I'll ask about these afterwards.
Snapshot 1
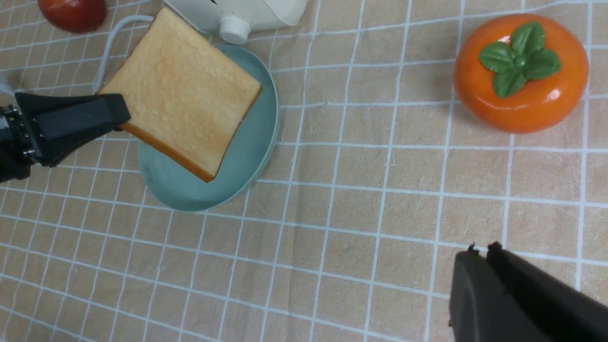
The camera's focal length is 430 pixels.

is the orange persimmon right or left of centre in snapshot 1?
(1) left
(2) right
(2) right
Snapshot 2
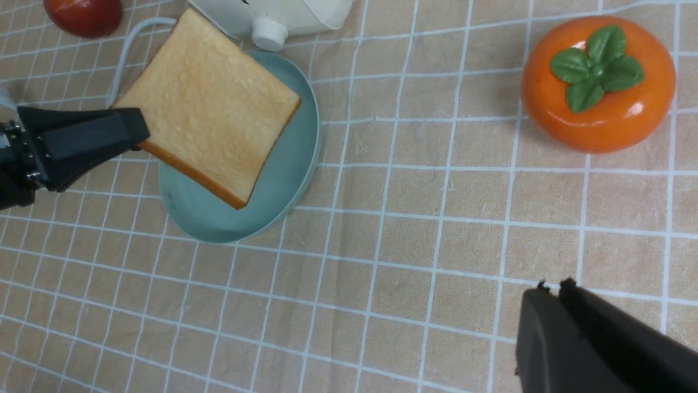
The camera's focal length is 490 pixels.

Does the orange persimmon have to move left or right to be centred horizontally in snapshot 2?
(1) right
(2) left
(2) left
